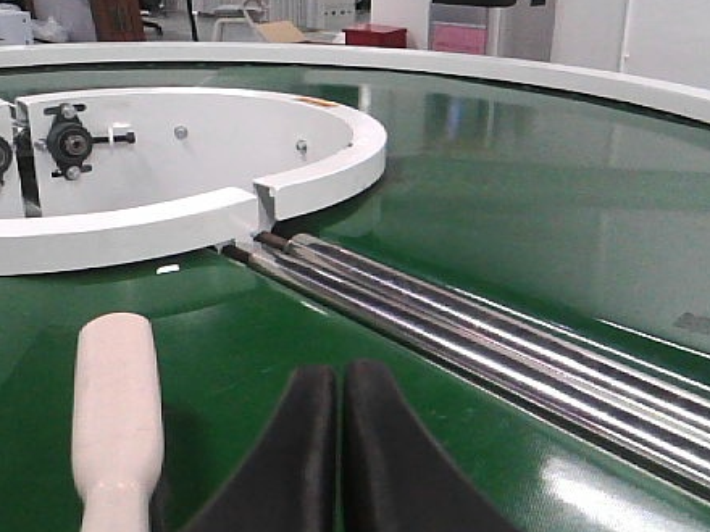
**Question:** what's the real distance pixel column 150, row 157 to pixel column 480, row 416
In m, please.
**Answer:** Roughly 0.826 m.

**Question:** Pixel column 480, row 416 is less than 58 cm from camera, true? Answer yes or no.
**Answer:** Yes

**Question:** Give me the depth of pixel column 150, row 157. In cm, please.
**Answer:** It's about 115.1 cm away.

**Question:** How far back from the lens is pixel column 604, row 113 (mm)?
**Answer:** I'd say 1214 mm.

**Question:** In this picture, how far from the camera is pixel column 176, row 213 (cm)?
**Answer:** I'd estimate 64.7 cm.

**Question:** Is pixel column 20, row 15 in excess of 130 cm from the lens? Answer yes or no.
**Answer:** Yes

